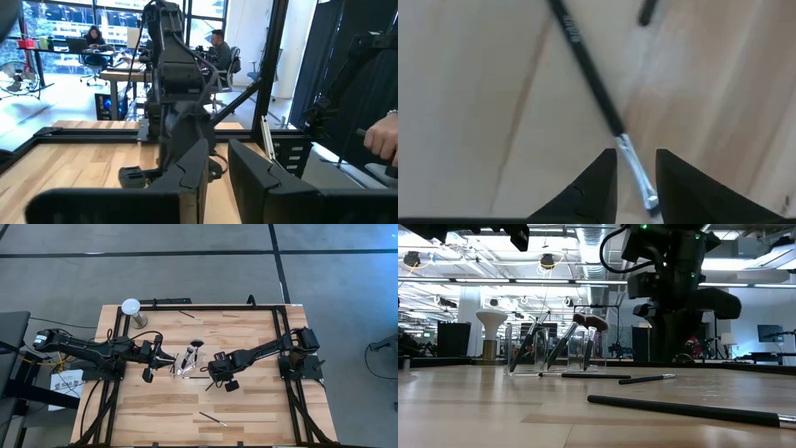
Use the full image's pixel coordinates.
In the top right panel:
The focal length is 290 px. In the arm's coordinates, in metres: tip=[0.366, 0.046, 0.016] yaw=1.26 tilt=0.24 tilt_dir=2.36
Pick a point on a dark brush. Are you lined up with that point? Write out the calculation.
Dark brush: at (577, 42)
Spot straight below the gripper: (625, 141)
Offset right in the image ≈ -0.022 m
Offset up in the image ≈ 0.045 m
Image right, in the arm's axes = (cos(yaw), sin(yaw)) = (cos(1.26), sin(1.26)) = (0.306, 0.952)
Image up, in the arm's axes = (-sin(yaw), cos(yaw)) = (-0.952, 0.306)
Move = offset right · image right + offset up · image up = -0.022 · (0.306, 0.952) + 0.045 · (-0.952, 0.306) = (-0.050, -0.007) m
Goal = tip + move = (0.366, 0.046) + (-0.050, -0.007) = (0.316, 0.039) m
Distance to move = √((-0.050)² + (-0.007)²) = 0.050 m
Lined up (within 0.02 m)? 0.050 ≥ 0.02, so no
